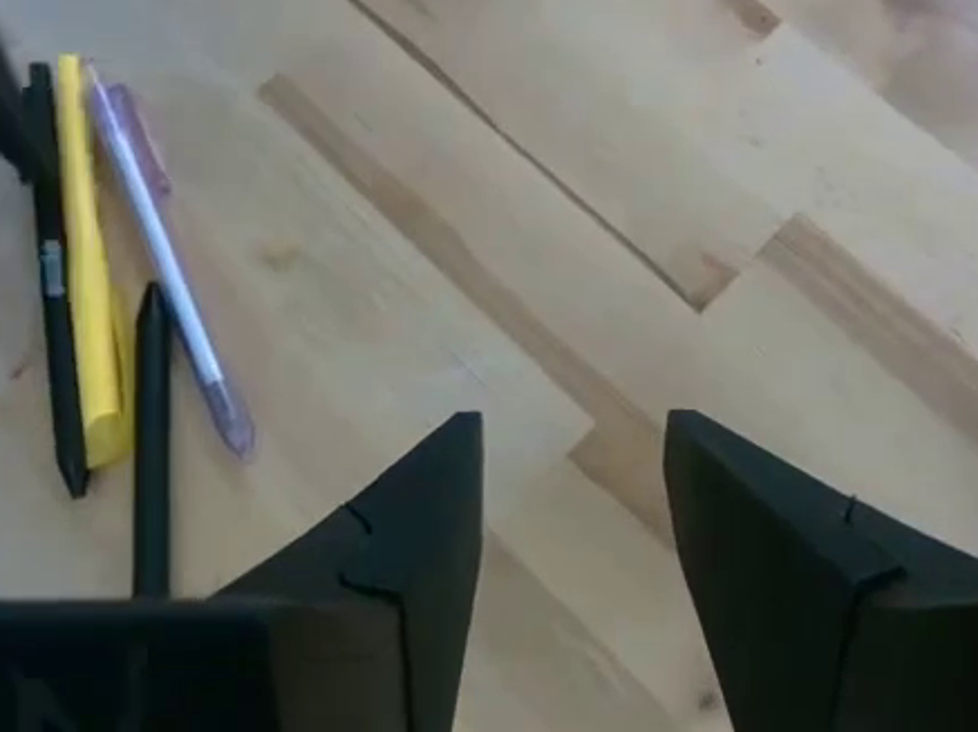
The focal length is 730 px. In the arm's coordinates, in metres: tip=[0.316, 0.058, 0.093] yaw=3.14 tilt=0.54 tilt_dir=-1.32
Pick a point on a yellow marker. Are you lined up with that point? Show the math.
Yellow marker: pixel (88, 276)
Spot straight below the gripper: (615, 453)
Gap right in the picture ≈ -0.166 m
Gap up in the picture ≈ 0.056 m
Picture right, in the arm's axes = (cos(yaw), sin(yaw)) = (cos(3.14), sin(3.14)) = (-1.000, 0.002)
Picture up, in the arm's axes = (-sin(yaw), cos(yaw)) = (-0.002, -1.000)
Move = gap right × picture right + gap up × picture up = -0.166 × (-1.000, 0.002) + 0.056 × (-0.002, -1.000) = (0.166, -0.056) m
New position = tip + move = (0.316, 0.058) + (0.166, -0.056) = (0.482, 0.002) m
Distance to move = √(0.166² + (-0.056)²) = 0.175 m
Lined up (within 0.02 m)? 0.175 ≥ 0.02, so no
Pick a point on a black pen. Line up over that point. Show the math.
Black pen: pixel (39, 97)
Spot straight below the gripper: (615, 453)
Gap right in the picture ≈ -0.194 m
Gap up in the picture ≈ 0.120 m
Picture right, in the arm's axes = (cos(yaw), sin(yaw)) = (cos(3.14), sin(3.14)) = (-1.000, 0.002)
Picture up, in the arm's axes = (-sin(yaw), cos(yaw)) = (-0.002, -1.000)
Move = gap right × picture right + gap up × picture up = -0.194 × (-1.000, 0.002) + 0.120 × (-0.002, -1.000) = (0.194, -0.120) m
New position = tip + move = (0.316, 0.058) + (0.194, -0.120) = (0.510, -0.062) m
Distance to move = √(0.194² + (-0.120)²) = 0.228 m
Already lined up (within 0.02 m)? 0.228 ≥ 0.02, so no
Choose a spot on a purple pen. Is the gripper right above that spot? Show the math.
Purple pen: pixel (108, 97)
Spot straight below the gripper: (615, 453)
Gap right in the picture ≈ -0.172 m
Gap up in the picture ≈ 0.121 m
Picture right, in the arm's axes = (cos(yaw), sin(yaw)) = (cos(3.14), sin(3.14)) = (-1.000, 0.002)
Picture up, in the arm's axes = (-sin(yaw), cos(yaw)) = (-0.002, -1.000)
Move = gap right × picture right + gap up × picture up = -0.172 × (-1.000, 0.002) + 0.121 × (-0.002, -1.000) = (0.172, -0.121) m
New position = tip + move = (0.316, 0.058) + (0.172, -0.121) = (0.488, -0.063) m
Distance to move = √(0.172² + (-0.121)²) = 0.210 m
Lined up (within 0.02 m)? 0.210 ≥ 0.02, so no
